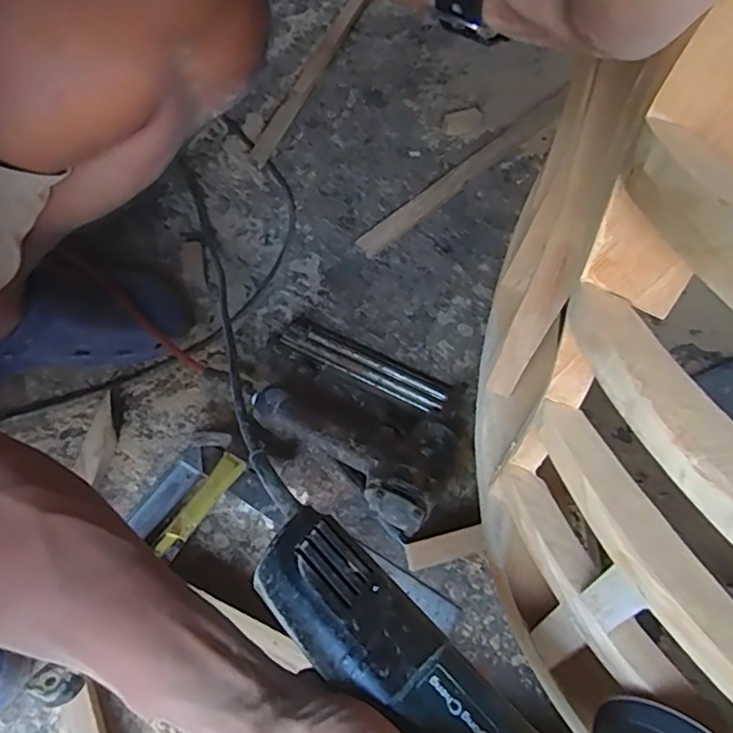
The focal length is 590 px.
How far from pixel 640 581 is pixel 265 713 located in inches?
7.33

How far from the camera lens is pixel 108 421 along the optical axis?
0.578 meters

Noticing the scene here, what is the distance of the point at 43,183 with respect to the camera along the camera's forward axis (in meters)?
0.375

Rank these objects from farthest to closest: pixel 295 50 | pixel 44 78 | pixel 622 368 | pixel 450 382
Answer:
1. pixel 295 50
2. pixel 450 382
3. pixel 44 78
4. pixel 622 368

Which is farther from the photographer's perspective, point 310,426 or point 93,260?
point 93,260

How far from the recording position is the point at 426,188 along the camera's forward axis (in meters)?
0.779

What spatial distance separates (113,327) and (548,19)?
1.653 ft

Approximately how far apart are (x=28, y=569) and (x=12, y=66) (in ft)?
0.870

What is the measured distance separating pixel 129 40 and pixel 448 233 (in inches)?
19.40

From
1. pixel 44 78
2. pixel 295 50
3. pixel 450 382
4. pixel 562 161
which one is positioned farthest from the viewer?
pixel 295 50

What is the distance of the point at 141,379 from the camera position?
0.620 metres

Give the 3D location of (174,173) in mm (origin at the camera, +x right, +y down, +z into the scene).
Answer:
(-249, -250, 773)

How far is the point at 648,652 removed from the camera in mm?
314

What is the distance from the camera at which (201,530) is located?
54.5 cm

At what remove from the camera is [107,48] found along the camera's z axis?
1.052 ft

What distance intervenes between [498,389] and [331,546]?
0.176m

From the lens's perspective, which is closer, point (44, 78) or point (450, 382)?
point (44, 78)

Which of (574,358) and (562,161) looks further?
(562,161)

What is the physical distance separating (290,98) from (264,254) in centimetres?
27.5

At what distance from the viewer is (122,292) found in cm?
61.6

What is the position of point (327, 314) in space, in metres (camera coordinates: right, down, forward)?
(-0.045, -0.059, 0.678)

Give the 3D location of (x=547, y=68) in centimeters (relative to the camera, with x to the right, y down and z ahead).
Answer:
(27.9, -45.8, 91.6)

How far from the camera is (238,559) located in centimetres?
53.5
